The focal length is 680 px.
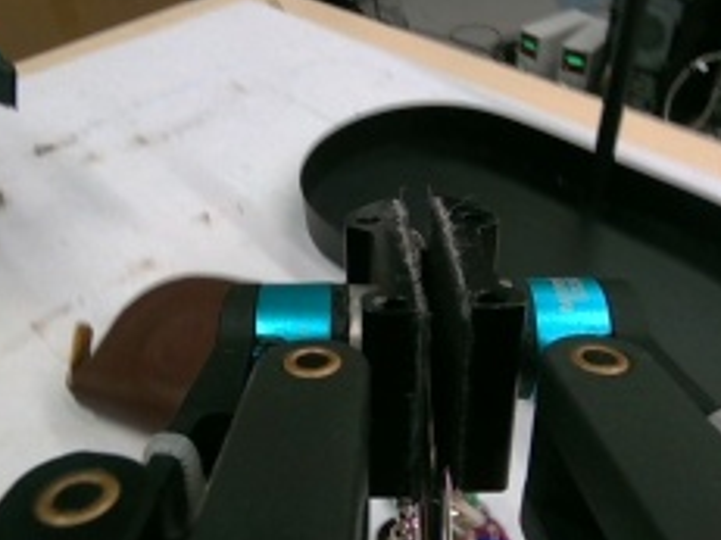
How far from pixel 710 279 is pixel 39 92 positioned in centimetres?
53.1

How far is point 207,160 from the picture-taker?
479 mm

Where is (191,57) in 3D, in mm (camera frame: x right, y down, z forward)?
(-151, -190, 614)

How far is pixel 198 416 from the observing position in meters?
0.075

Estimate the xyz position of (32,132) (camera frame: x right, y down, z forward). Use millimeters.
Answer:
(-253, -106, 525)

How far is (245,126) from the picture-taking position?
0.511 metres

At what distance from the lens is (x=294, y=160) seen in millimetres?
472

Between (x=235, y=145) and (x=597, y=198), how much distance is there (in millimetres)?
251

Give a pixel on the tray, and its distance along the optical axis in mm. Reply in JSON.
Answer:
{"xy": [700, 279], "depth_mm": 356}

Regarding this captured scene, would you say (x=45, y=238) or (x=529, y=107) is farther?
(x=529, y=107)

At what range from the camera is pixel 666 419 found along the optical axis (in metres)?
0.063

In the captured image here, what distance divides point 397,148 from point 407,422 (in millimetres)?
397

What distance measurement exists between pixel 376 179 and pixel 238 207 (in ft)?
0.296

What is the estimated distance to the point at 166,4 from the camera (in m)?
1.967

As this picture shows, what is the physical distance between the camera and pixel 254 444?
60 millimetres

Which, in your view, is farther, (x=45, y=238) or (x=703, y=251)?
(x=45, y=238)

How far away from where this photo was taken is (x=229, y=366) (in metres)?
0.084

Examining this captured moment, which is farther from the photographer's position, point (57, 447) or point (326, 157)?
point (326, 157)

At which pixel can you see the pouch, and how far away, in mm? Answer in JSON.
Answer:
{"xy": [154, 341], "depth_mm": 311}
